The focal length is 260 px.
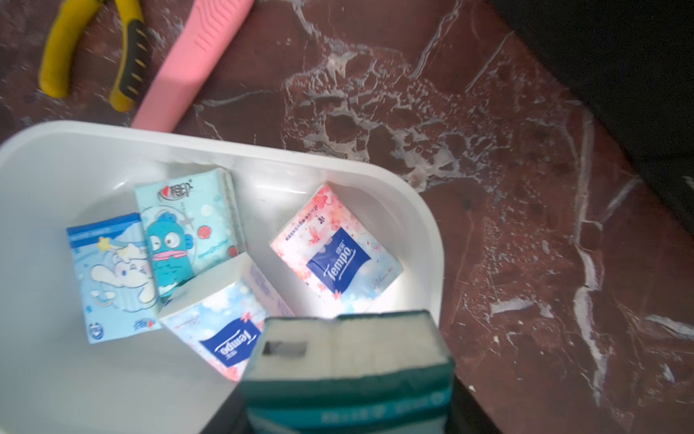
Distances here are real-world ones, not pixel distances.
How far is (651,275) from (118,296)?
38.3 centimetres

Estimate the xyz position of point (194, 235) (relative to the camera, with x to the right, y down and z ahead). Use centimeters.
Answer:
(-9.6, 1.1, 16.8)

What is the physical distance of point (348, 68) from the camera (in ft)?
0.645

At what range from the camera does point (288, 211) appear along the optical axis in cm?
19.6

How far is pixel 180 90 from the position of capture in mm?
186

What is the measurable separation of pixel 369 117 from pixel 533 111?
0.409 ft

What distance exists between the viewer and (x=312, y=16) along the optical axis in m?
0.195

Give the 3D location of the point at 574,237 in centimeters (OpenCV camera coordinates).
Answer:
(17.5, 1.5, 20.3)

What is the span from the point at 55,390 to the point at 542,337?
33.1 cm

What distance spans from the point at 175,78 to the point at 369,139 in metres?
0.143

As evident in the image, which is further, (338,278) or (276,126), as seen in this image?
(276,126)

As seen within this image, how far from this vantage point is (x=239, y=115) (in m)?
0.197

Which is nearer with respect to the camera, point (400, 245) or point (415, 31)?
point (400, 245)

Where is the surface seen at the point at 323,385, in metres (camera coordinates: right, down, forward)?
(-0.006, 0.036, 0.062)

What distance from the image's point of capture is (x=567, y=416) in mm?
210

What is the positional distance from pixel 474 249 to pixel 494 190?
0.044m

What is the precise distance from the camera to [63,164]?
15.3cm

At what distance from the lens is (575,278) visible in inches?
8.07

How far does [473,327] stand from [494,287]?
0.108 feet

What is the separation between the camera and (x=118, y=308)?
0.559 ft

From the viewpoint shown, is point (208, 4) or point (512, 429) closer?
point (208, 4)
